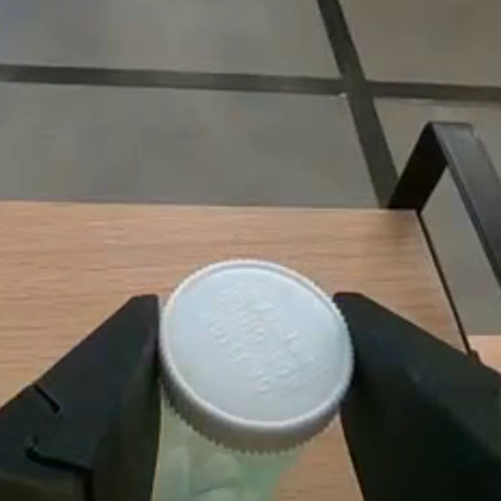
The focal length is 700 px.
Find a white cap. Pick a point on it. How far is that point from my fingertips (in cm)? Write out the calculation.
Where the fingertips would meet: pixel (258, 320), depth ≈ 10.9 cm
White cap: pixel (254, 349), depth ≈ 9.3 cm
Ahead = object depth − fingertip depth = 9.3 − 10.9 = -1.6 cm
Right of the fingertips ≈ -0.2 cm
Down from the fingertips ≈ 0.1 cm
Straight-line distance = √(ahead² + right² + down²) = √((-1.6)² + (-0.2)² + 0.1²) = 1.6 cm
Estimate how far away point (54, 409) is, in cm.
6.9
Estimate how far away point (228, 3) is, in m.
2.095
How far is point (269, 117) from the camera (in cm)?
175.4
